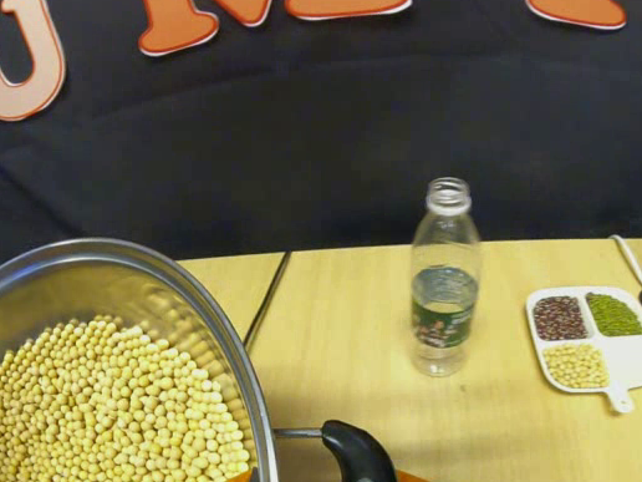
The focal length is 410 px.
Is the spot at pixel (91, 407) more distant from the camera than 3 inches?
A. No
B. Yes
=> B
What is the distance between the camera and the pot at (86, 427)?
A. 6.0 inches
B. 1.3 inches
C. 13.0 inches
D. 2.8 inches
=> A
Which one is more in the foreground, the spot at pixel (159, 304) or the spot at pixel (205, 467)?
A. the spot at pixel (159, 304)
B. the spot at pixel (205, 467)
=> B
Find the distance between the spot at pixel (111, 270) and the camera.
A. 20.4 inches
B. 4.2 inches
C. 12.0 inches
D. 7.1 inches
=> D
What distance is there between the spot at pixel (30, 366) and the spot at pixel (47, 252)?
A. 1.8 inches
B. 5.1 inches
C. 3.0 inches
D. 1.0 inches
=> C
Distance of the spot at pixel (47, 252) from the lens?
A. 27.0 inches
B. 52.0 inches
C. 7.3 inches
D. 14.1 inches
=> C
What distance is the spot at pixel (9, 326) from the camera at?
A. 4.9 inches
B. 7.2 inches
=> B
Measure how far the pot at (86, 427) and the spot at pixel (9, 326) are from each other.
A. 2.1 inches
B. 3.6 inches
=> B
